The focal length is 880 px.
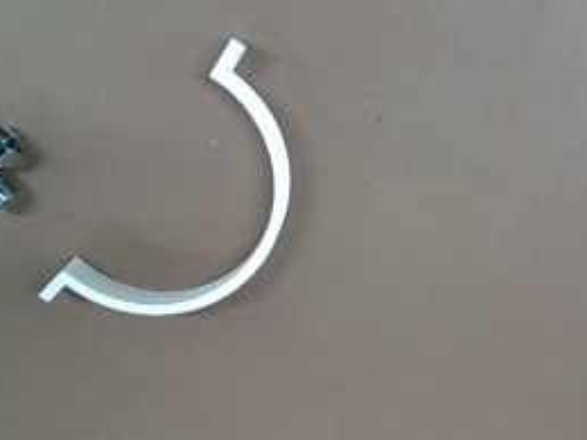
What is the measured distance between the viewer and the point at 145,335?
56.9 cm

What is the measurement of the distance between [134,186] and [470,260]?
21.3cm

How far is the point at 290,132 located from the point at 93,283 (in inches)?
5.97

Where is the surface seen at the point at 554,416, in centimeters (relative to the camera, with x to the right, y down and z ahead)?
(17.2, 13.0, 56.1)

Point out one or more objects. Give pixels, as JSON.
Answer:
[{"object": "white half ring", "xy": [265, 244]}]

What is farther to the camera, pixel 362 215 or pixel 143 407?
pixel 143 407

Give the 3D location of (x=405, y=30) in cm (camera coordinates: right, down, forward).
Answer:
(6.7, -11.3, 51.8)

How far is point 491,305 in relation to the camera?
0.548 m

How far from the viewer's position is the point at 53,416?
0.584 meters

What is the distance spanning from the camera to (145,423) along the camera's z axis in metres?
0.581

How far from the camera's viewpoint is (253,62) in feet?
1.734

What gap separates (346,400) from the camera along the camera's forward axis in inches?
22.39

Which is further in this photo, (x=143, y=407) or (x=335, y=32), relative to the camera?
(x=143, y=407)

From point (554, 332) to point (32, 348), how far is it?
1.093 ft

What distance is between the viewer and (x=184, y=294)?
55.5 cm

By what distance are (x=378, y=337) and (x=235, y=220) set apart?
0.117 m

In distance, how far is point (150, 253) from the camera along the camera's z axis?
1.828ft
